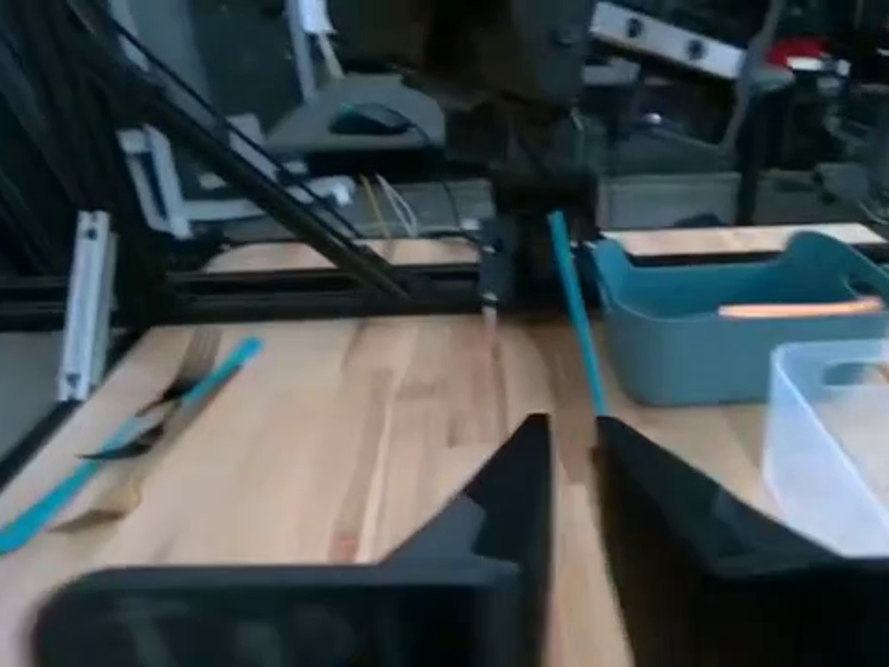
how much up/down does the arm need to go, in the gripper's own frame, to face the utensil near column 117, row 501 straight on
a. 16.5 centimetres down
b. 16.5 centimetres up
a

Find the distance between the teal bin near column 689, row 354 and the camera.
a. 39.6 centimetres
b. 20.9 centimetres
c. 11.1 centimetres
d. 5.8 centimetres
a

Left or right: where is the teal bin relative to the jaws?
a. right
b. left
a

Approach-axis distance from fingertips to the utensil near column 117, row 501, please.
a. 12.0 centimetres
b. 20.3 centimetres
b

